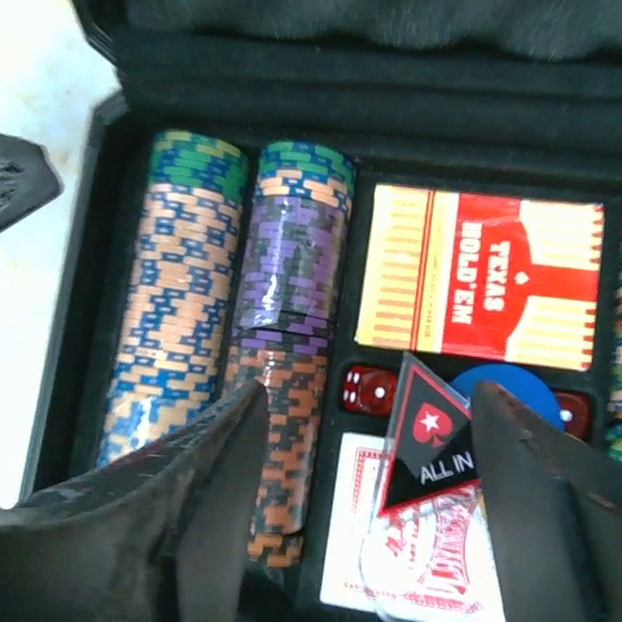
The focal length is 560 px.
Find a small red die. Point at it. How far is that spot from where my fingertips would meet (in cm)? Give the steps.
Where the fingertips would meet: pixel (372, 392), depth ≈ 14.9 cm
Small red die: pixel (369, 382), depth ≈ 22.2 cm
Ahead = object depth - fingertip depth = 22.2 - 14.9 = 7.3 cm
Right of the fingertips ≈ -0.3 cm
Down from the fingertips ≈ 0.6 cm
Straight-line distance = sqrt(ahead^2 + right^2 + down^2) = sqrt(7.3^2 + (-0.3)^2 + 0.6^2) = 7.3 cm
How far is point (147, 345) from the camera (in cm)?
20.9
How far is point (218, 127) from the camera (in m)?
0.222
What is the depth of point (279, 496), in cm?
20.4
